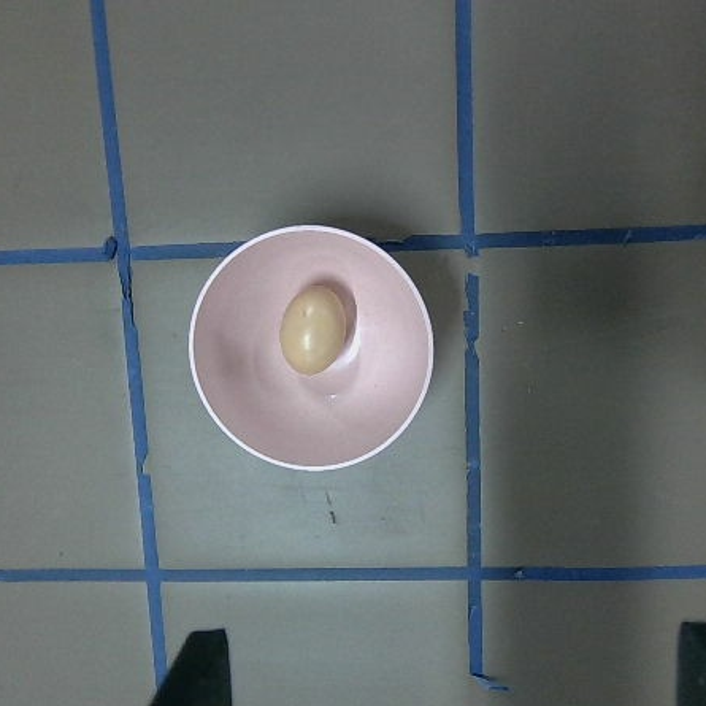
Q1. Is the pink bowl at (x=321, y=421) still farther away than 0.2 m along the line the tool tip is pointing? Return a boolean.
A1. True

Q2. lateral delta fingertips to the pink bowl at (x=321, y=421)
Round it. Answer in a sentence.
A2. Relative to the jaws, the side-to-side position of the pink bowl at (x=321, y=421) is 0.06 m left.

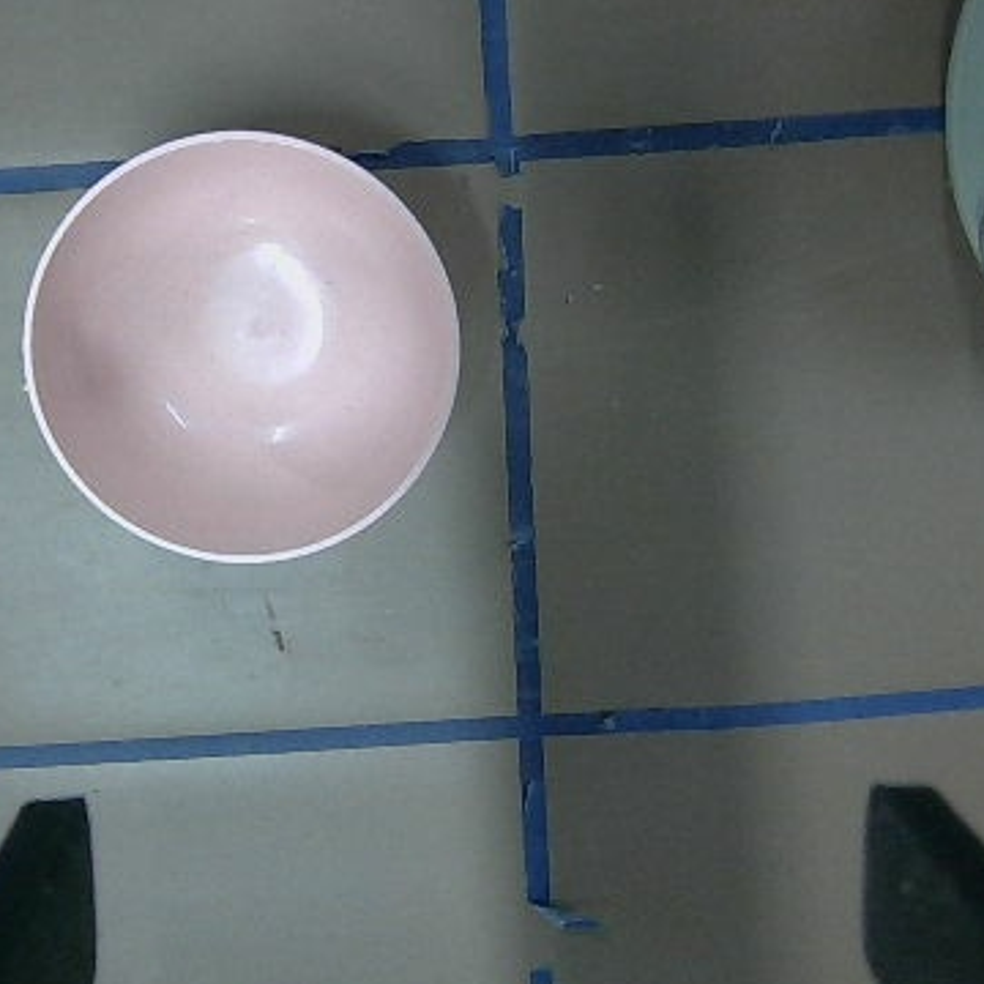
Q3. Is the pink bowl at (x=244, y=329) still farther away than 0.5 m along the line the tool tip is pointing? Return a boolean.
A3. False

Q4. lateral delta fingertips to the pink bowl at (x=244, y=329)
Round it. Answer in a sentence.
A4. Relative to the jaws, the side-to-side position of the pink bowl at (x=244, y=329) is 0.06 m left.

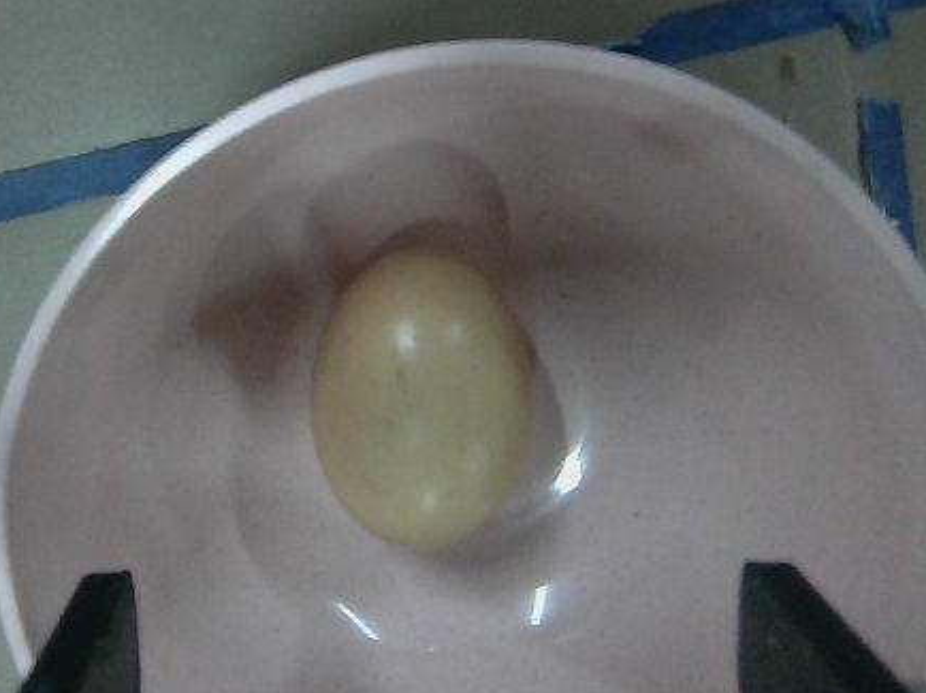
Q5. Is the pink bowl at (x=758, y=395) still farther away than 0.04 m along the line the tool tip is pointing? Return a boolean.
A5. False

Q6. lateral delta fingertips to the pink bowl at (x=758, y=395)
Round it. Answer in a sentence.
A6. Relative to the jaws, the side-to-side position of the pink bowl at (x=758, y=395) is 0.06 m right.

